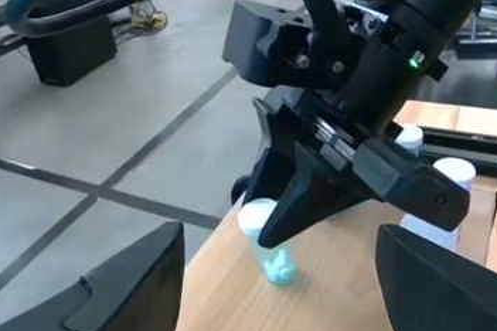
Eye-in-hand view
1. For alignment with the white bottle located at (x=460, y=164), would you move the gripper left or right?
right
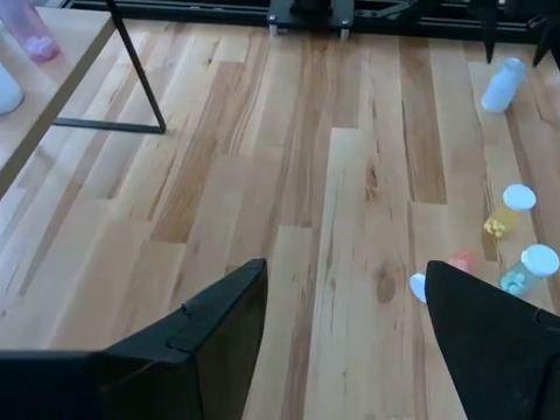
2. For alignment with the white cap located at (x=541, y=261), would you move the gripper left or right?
right
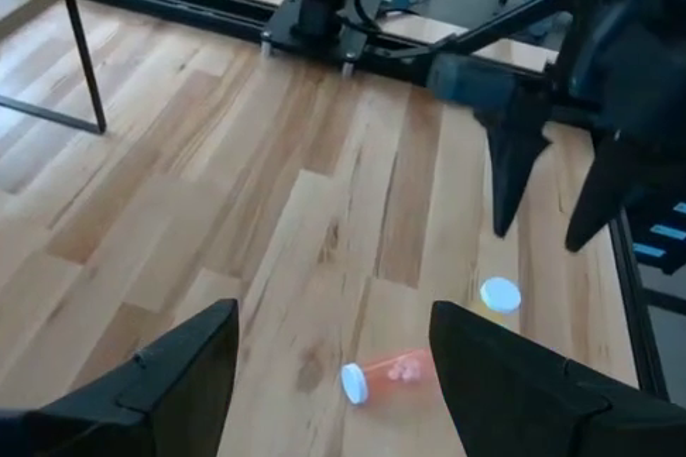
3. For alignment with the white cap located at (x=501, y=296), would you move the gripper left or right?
right
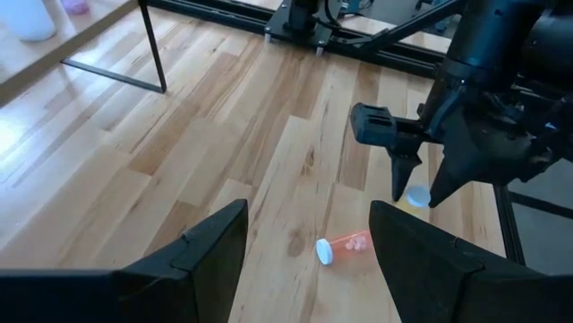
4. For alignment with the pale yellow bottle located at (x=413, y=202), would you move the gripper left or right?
right
